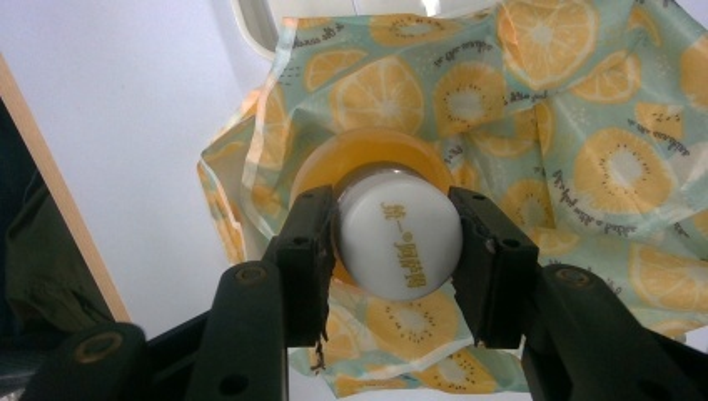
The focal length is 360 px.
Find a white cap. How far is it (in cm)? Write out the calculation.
Location: (399, 236)
Opposite edges: (399, 171), (399, 299)
Size in the image = 299 − 171 = 128 px
Actual size ≈ 3.2 cm
Depth = focal length × actual size ÷ size in the image = 360 × 3.2 ÷ 128 = 9.0 cm
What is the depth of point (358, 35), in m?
0.181
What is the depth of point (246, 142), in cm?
20.8
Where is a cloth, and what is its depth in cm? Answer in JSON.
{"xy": [550, 89], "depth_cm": 19.1}
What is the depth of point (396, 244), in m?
0.089
